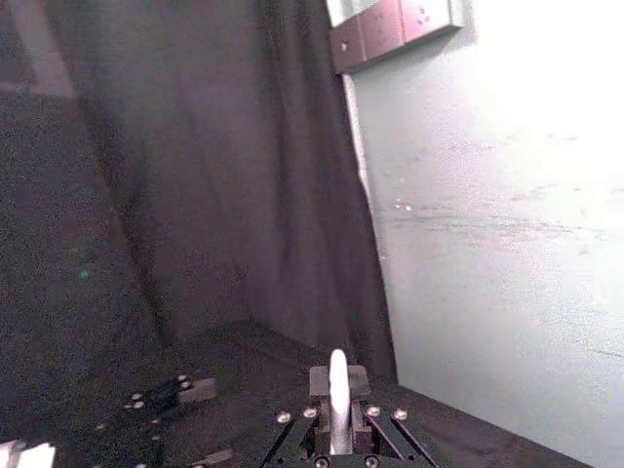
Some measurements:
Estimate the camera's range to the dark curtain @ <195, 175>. 75.7 cm
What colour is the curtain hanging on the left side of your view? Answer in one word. Black
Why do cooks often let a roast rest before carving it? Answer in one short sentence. Resting helps the meat keep its juices when it is cut.
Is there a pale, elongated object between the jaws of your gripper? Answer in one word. Yes
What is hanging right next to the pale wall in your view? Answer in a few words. A dark curtain
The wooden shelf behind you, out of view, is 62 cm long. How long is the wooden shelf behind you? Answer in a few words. 62 cm
